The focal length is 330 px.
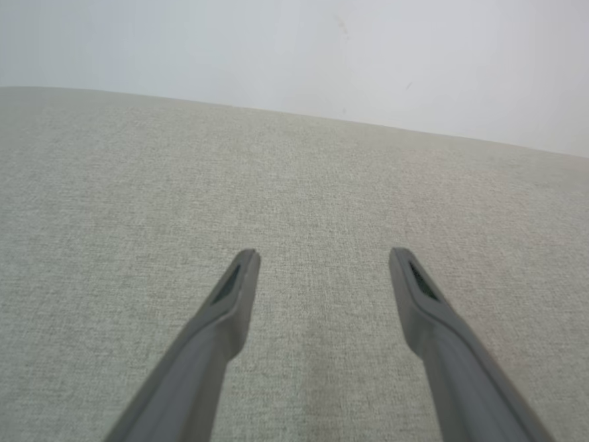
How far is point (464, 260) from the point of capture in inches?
8.26

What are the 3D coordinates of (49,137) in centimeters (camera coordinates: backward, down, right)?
(-26.7, -6.8, -19.9)

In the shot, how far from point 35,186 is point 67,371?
137 mm

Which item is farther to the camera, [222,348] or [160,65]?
[160,65]

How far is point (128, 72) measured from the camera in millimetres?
592

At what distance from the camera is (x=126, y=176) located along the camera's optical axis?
0.764ft

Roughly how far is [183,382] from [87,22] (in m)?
0.68

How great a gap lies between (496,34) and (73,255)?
2.363ft

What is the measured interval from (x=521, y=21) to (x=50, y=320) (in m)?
0.77

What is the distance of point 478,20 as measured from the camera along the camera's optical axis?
1.789 feet

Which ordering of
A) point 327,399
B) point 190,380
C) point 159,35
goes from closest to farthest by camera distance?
point 190,380, point 327,399, point 159,35

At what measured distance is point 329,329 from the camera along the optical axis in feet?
0.54

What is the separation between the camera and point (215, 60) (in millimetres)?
581

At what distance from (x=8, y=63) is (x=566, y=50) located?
1042 millimetres

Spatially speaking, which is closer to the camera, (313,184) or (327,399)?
(327,399)

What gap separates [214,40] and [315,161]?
0.41 metres

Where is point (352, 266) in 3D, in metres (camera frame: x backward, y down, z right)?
(-0.193, 0.027, 0.035)

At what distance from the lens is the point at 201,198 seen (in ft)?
0.73

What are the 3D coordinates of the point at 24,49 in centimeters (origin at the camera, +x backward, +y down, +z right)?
(-56.1, -30.0, -47.3)

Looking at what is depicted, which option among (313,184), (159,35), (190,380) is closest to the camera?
(190,380)

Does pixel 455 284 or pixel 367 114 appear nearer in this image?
pixel 455 284

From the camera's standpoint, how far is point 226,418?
13.3cm

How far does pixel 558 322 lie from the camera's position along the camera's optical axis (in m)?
0.18
